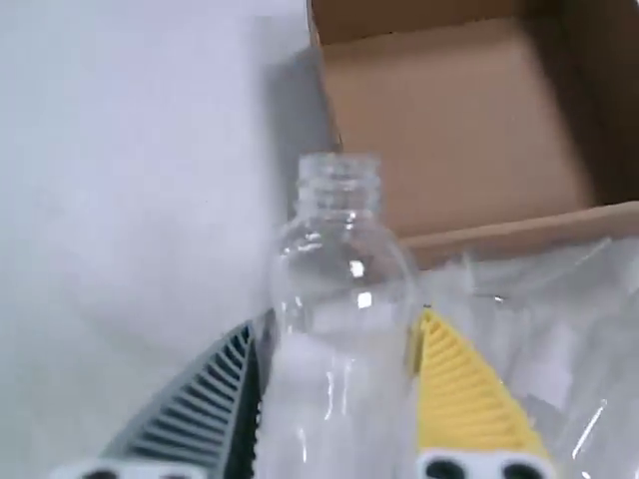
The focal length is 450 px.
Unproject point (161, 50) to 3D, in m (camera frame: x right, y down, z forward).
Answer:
(-0.100, -0.120, 0.283)

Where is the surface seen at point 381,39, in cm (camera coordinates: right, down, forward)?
(3.8, -12.6, 28.0)

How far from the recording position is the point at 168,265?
0.770 feet

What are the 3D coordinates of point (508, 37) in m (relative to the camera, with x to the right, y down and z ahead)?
(0.115, -0.126, 0.277)

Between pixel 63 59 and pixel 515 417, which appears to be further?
pixel 63 59

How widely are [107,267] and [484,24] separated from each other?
0.263 metres

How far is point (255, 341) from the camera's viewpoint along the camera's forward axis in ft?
0.438

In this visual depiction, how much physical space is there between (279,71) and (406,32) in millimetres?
83

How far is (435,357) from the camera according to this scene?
0.413ft

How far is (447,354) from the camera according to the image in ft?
0.415

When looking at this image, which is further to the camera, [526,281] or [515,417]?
[526,281]

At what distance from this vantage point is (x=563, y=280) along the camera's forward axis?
225 millimetres

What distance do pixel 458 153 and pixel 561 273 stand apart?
84 mm

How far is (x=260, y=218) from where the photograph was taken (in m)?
0.243

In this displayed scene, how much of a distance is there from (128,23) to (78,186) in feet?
0.376

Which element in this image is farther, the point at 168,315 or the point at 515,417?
the point at 168,315

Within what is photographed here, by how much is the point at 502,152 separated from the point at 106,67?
0.245 meters

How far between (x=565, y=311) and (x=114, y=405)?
0.727 feet

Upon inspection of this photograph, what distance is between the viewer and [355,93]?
269 mm

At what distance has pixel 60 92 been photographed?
0.911ft

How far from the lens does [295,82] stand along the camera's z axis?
0.272m
